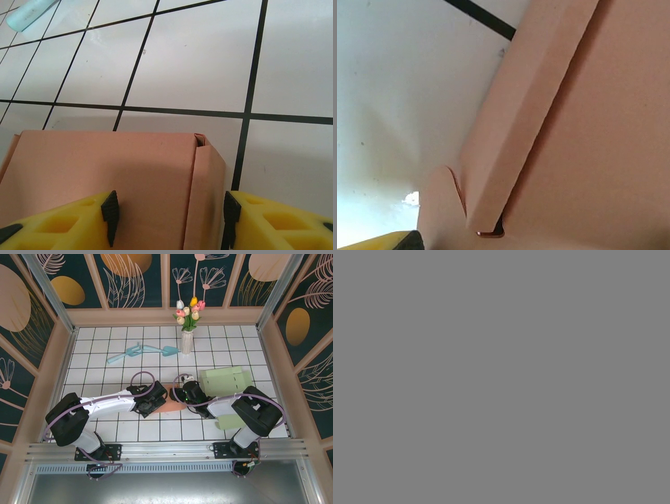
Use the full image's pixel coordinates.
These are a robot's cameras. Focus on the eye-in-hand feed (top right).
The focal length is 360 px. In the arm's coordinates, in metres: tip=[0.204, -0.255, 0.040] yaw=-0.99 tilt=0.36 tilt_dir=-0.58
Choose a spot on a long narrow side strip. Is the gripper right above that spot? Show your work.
Long narrow side strip: at (548, 81)
Where the gripper would land: (551, 248)
Offset right in the image: about 0.000 m
Offset up in the image: about 0.044 m
Image right, in the arm's axes = (cos(yaw), sin(yaw)) = (cos(-0.99), sin(-0.99)) = (0.549, -0.836)
Image up, in the arm's axes = (-sin(yaw), cos(yaw)) = (0.836, 0.549)
Move = offset right * image right + offset up * image up = 0.000 * (0.549, -0.836) + 0.044 * (0.836, 0.549) = (0.037, 0.024) m
Goal = tip + move = (0.204, -0.255) + (0.037, 0.024) = (0.241, -0.231) m
Length of the move = sqrt(0.037^2 + 0.024^2) = 0.044 m
Lined up (within 0.02 m)? 0.044 >= 0.02, so no
